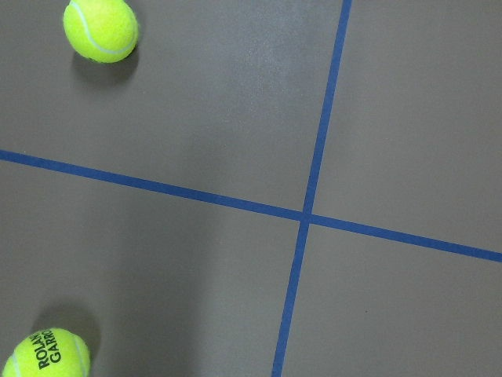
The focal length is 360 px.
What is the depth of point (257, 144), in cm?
38.9
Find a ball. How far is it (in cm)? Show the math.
Location: (102, 29)
Edges: (65, 31), (138, 31)
Apparent size = 138 - 65 = 73 px
Physical size ~ 6.6 cm
Distance = focal length * physical size / apparent size = 360 * 6.6 / 73 = 32.5 cm
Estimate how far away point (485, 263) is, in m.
0.39
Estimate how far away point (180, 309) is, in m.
0.37
